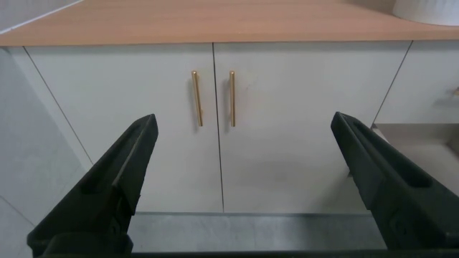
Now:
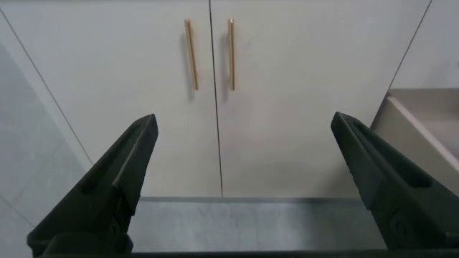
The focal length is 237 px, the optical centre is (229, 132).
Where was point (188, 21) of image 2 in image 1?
[195, 72]
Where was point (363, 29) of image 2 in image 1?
[349, 76]
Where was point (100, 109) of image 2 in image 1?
[113, 138]
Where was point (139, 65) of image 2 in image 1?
[150, 104]
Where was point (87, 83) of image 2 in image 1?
[103, 117]
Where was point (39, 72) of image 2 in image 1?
[60, 109]
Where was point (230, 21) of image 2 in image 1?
[231, 73]
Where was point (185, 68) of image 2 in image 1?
[191, 106]
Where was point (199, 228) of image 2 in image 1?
[201, 240]
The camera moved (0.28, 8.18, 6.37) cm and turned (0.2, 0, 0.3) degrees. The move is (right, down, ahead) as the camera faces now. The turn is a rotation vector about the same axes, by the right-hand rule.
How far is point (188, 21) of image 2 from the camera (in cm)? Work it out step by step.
Match in image 1: (195, 72)
Lens distortion: small
Corrected for the turn = (195, 72) rotated by (-0.2, 0, -0.3) degrees = (195, 73)
Disparity in y = 73 - 21 = 52 px
Pixels from centre = 73 - 132 = -59 px
Depth = (focal length * move down - pixels from centre * move ahead) / disparity = (237 * 8.18 - (-59) * 6.37) / 52 = (1938.66 - (-375.83)) / 52 = 2314.49 / 52 = 44.5 cm
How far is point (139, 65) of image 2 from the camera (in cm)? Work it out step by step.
Match in image 1: (150, 104)
Lens distortion: small
Corrected for the turn = (150, 104) rotated by (-0.2, 0, -0.3) degrees = (150, 105)
Disparity in y = 105 - 65 = 40 px
Pixels from centre = 105 - 132 = -27 px
Depth = (focal length * move down - pixels from centre * move ahead) / disparity = (237 * 8.18 - (-27) * 6.37) / 40 = (1938.66 - (-171.99)) / 40 = 2110.65 / 40 = 52.8 cm
